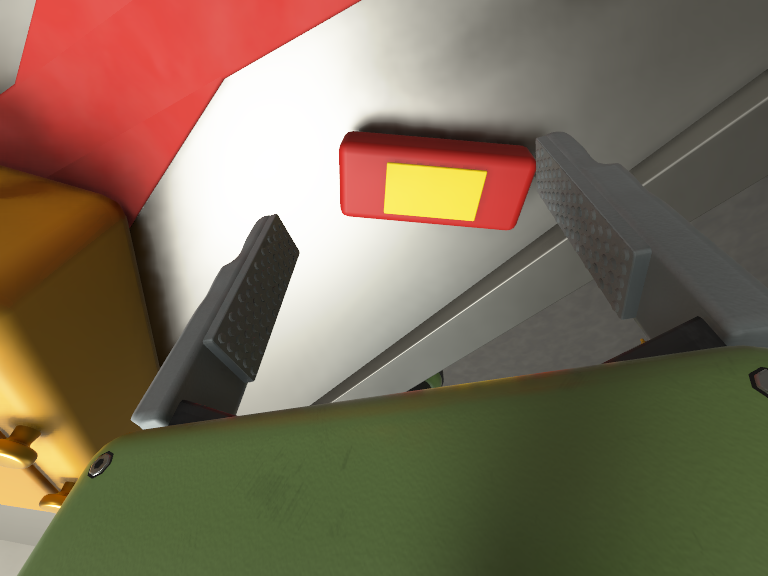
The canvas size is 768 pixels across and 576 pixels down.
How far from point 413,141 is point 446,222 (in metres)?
0.055

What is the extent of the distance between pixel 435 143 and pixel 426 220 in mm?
48

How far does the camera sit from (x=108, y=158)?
0.240 m

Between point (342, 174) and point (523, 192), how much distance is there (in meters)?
0.113

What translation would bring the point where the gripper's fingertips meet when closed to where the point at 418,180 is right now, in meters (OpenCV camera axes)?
(0.013, -0.030, 0.067)

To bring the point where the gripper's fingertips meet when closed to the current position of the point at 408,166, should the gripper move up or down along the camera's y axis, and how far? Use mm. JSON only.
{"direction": "up", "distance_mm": 37}

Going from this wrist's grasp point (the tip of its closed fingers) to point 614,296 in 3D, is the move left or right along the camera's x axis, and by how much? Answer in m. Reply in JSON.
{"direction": "right", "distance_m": 0.049}

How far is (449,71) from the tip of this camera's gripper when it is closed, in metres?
0.110

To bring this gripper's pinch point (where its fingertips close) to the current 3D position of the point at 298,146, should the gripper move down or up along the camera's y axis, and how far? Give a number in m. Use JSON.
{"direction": "up", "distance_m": 0.061}

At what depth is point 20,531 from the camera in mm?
1103

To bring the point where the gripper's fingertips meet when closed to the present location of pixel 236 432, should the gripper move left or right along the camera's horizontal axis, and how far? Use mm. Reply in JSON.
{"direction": "left", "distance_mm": 31}

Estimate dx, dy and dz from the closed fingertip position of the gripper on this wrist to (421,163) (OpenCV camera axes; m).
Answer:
(0.015, -0.039, 0.062)

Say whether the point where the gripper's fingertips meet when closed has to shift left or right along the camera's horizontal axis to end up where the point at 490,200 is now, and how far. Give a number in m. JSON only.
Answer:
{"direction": "right", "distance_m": 0.060}

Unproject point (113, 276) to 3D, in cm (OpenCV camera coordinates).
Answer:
(-21.2, -0.9, 26.8)

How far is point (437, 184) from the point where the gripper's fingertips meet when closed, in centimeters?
7.8

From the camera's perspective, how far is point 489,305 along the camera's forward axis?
289 mm

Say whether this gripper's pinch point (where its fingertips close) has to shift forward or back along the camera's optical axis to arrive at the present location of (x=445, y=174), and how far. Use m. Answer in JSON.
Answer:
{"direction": "forward", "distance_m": 0.063}

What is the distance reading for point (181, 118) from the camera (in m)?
0.219

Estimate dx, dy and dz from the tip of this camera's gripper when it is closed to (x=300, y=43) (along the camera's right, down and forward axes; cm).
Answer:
(-5.5, -10.3, 5.2)

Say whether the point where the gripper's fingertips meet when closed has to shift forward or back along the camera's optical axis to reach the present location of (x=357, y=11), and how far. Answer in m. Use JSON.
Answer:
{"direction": "forward", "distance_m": 0.041}
